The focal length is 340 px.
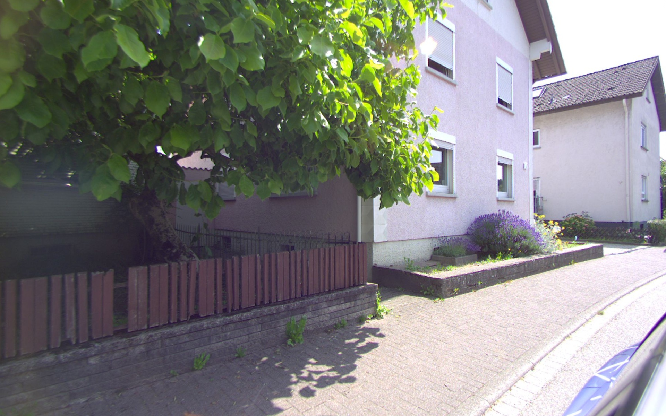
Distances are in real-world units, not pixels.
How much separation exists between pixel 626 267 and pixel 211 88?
1028cm

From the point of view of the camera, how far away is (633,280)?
6872 mm

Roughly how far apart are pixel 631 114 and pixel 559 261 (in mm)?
13596

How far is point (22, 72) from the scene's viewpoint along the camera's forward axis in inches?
74.8

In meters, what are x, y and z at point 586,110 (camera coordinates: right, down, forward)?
(13.48, -4.70, 18.03)

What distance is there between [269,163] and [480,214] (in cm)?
720

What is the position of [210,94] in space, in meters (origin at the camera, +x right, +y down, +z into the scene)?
(-0.76, -0.68, 2.20)

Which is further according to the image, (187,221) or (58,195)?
(187,221)

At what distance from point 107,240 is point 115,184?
6931 millimetres

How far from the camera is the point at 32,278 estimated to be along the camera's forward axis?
6.01m

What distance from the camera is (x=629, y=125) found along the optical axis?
16653 mm

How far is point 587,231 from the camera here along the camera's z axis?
15690 mm

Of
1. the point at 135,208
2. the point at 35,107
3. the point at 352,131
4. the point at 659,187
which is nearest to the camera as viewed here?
the point at 35,107

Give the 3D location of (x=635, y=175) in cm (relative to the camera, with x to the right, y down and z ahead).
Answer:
(1471, -131, 1648)

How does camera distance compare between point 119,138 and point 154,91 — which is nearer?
point 154,91

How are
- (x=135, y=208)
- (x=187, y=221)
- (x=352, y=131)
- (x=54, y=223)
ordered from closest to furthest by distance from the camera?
1. (x=352, y=131)
2. (x=135, y=208)
3. (x=54, y=223)
4. (x=187, y=221)

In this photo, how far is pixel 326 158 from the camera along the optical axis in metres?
3.94

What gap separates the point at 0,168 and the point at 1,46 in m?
0.82

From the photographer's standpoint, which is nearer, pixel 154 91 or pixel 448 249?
pixel 154 91

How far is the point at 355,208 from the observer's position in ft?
21.9

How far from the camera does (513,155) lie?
10.7 meters

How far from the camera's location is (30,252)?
6983 millimetres

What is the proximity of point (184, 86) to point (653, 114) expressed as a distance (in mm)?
26555
